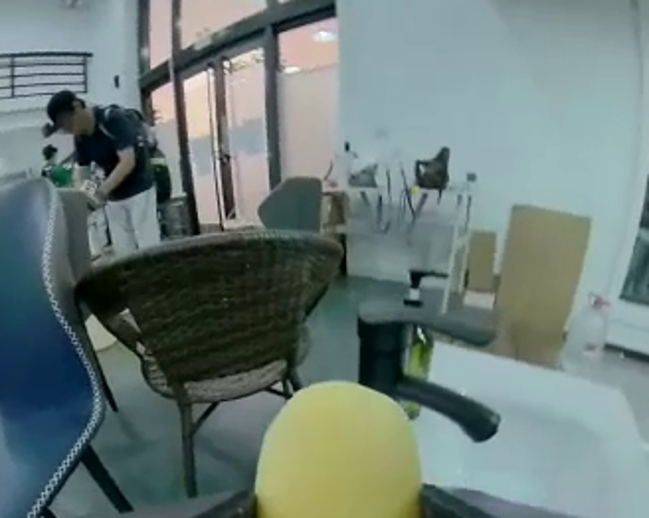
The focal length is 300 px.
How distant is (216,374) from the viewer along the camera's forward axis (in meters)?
0.481

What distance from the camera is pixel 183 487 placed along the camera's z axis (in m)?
0.631

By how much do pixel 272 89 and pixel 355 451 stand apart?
3.560 meters

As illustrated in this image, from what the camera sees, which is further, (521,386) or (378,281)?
(378,281)

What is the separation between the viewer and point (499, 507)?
0.203 ft

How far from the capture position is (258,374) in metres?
0.526

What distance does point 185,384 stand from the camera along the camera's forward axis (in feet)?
1.582

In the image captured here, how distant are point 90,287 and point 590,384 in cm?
80.0

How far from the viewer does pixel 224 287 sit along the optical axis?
1.366 ft

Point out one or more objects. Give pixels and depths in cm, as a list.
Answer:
- soap [335, 509]: 7.7 cm

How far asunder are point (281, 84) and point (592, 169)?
9.288 feet

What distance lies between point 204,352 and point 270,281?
0.534 ft

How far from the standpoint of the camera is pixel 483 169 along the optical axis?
6.927 ft

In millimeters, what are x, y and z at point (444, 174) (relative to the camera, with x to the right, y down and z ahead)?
(661, -496, 1663)

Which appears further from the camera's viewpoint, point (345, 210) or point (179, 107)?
point (179, 107)

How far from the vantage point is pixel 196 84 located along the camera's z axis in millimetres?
3561

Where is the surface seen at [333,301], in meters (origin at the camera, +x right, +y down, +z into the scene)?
(0.061, 0.293, 2.076)

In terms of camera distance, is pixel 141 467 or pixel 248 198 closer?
pixel 141 467
